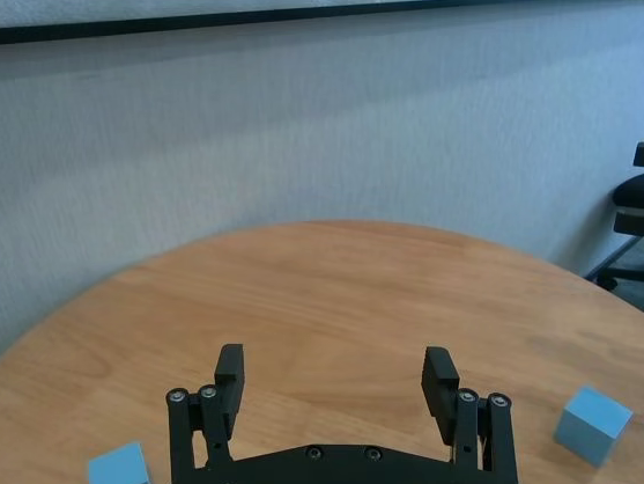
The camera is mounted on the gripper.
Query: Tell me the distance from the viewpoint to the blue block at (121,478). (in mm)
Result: approx. 251 mm
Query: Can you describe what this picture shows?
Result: A black two-fingered gripper reaches over a rounded wooden table with light blue blocks on it, in front of a pale wall.
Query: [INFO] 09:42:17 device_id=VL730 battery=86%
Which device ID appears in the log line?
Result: VL730
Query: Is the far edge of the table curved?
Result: Yes, the far edge of the table is curved.
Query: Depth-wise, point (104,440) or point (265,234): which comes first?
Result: point (104,440)
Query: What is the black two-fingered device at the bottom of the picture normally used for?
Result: Gripping and picking up objects
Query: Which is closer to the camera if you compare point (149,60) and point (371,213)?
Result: point (149,60)
